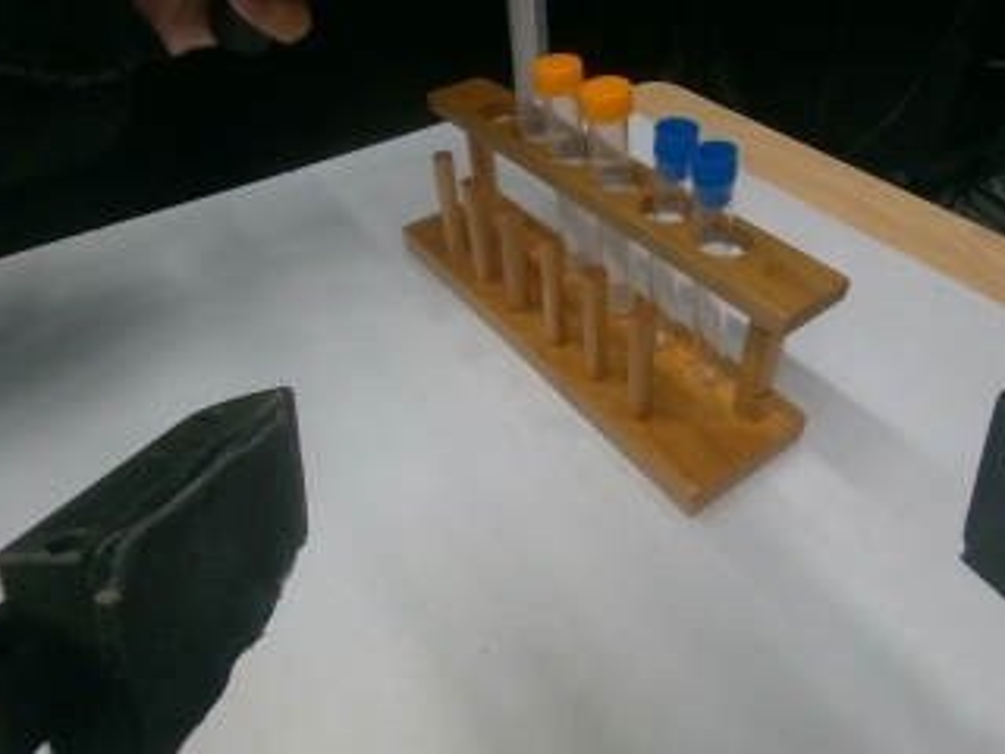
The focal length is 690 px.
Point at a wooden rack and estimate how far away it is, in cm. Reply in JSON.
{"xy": [695, 431], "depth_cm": 28.3}
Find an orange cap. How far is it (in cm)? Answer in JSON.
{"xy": [604, 92], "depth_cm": 26.2}
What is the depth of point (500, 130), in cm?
33.0
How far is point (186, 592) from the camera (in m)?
0.06
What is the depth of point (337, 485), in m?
0.29
